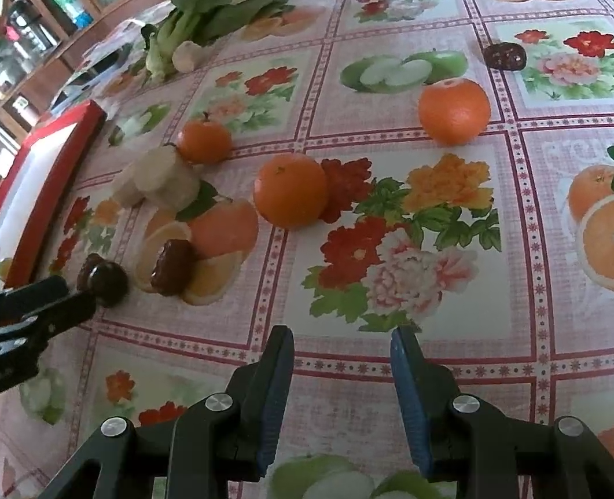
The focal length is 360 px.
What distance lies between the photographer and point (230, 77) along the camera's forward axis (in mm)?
275

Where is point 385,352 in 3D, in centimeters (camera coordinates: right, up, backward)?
(3.1, -4.1, -13.6)

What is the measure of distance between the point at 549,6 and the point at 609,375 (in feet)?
0.890

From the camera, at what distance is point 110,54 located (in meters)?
0.460

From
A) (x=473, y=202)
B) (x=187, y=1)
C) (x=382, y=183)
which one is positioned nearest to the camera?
(x=473, y=202)

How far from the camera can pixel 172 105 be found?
0.287 meters

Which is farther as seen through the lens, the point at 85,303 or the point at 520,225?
the point at 85,303

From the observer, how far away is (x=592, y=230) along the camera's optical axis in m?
0.117

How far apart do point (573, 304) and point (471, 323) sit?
4.4cm

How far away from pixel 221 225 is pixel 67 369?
0.151m

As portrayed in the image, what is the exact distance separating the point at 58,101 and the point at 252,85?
1.500 feet

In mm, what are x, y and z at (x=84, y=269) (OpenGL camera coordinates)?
(-148, -14, -203)

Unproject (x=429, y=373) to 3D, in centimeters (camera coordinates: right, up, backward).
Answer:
(3.3, -3.4, -8.9)

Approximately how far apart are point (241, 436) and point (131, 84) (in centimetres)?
43.0

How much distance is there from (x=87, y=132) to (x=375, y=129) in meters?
0.304

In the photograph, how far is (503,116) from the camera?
0.161 metres

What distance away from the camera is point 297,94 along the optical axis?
0.760 ft

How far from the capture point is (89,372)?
18.5 cm

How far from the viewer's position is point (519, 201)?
0.139m

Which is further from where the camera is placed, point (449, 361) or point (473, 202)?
point (473, 202)

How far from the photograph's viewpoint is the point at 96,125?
32.4 centimetres

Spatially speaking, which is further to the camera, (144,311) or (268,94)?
(268,94)

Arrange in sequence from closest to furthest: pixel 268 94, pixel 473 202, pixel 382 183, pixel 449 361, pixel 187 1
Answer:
1. pixel 449 361
2. pixel 473 202
3. pixel 382 183
4. pixel 268 94
5. pixel 187 1
